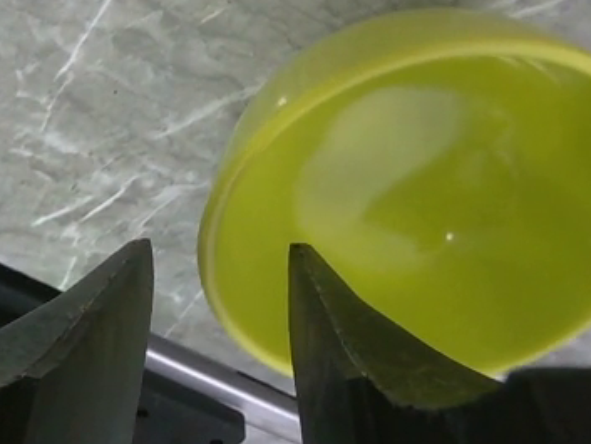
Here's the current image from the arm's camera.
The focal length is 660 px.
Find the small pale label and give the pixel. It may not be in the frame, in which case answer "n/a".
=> n/a
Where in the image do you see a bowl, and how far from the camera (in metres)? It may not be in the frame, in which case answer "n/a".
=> (481, 195), 0.19 m
